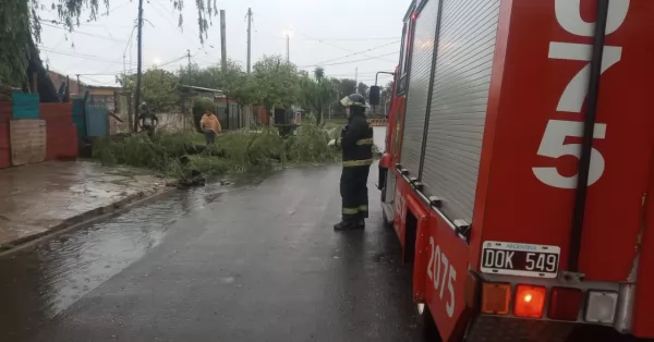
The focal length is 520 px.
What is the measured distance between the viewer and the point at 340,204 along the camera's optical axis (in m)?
9.12

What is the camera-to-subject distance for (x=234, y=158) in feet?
46.9

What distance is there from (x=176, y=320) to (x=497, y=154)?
2964mm

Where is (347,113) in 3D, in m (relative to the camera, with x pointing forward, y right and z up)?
(7.04, 0.27, 0.78)

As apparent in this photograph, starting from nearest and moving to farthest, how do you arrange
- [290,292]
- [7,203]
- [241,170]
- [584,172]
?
[584,172] < [290,292] < [7,203] < [241,170]

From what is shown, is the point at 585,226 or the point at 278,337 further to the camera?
the point at 278,337

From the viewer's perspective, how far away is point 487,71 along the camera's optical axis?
2.38 metres

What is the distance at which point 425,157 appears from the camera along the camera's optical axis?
373cm

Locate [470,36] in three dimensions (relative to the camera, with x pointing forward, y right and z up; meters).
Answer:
(2.79, 0.77, 0.73)

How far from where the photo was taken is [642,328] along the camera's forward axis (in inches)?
82.8

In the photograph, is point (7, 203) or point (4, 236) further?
point (7, 203)

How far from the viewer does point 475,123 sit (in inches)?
98.8

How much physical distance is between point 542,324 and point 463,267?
450 millimetres

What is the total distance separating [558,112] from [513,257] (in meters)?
0.61

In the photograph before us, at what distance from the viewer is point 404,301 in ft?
14.7

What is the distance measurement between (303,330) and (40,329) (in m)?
1.98

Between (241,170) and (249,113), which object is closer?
(241,170)

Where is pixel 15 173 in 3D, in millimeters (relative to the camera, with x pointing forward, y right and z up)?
(10930, -6591, -58)

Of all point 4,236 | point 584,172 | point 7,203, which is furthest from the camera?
point 7,203

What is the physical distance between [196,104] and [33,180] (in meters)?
16.9

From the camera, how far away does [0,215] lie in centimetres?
734

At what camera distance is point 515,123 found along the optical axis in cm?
207

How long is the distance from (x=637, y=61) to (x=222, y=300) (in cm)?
359
